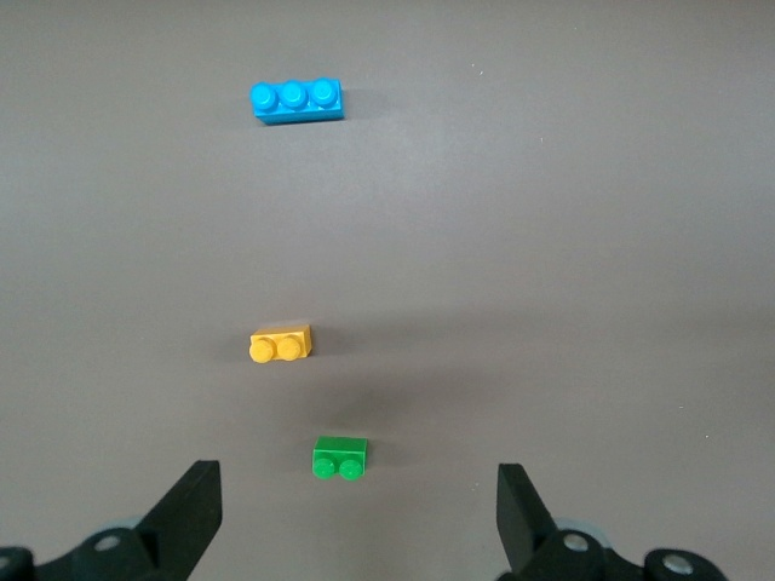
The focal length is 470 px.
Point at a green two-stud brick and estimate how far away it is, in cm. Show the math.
Position in the image: (339, 458)
Edge pixels: (313, 456), (367, 459)
Size in the image = √((367 - 313)² + (459 - 456)²) = 54 px
Actual size ≈ 6.5 cm
Depth = focal length · actual size / size in the image = 470 · 6.5 / 54 = 56.6 cm
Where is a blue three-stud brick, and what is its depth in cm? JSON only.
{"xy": [296, 97], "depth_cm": 49.6}
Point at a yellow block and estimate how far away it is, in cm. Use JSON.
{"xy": [282, 344], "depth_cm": 53.5}
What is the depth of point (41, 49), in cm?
52.3
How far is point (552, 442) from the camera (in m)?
0.604
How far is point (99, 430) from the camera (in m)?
0.601
